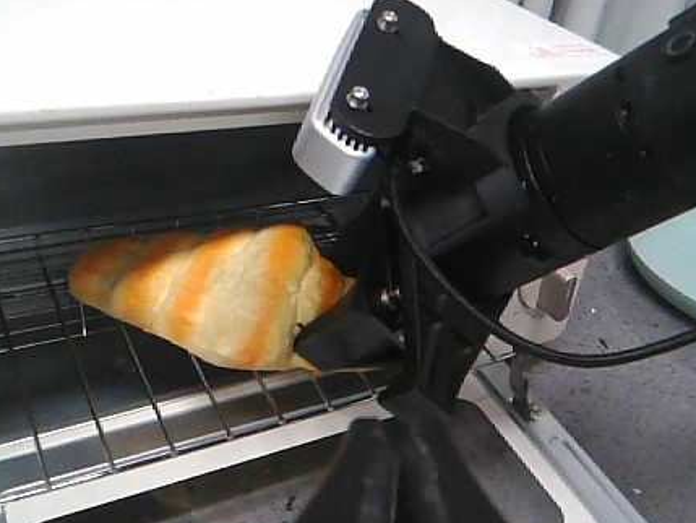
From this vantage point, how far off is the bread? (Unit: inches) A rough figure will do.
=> It's about 13 inches away.
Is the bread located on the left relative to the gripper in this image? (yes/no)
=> Yes.
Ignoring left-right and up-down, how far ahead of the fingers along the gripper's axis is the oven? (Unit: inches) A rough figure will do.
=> Roughly 7 inches.
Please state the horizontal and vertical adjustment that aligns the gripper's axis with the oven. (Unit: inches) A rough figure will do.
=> 5 inches to the left and 6 inches down, then it's aligned.
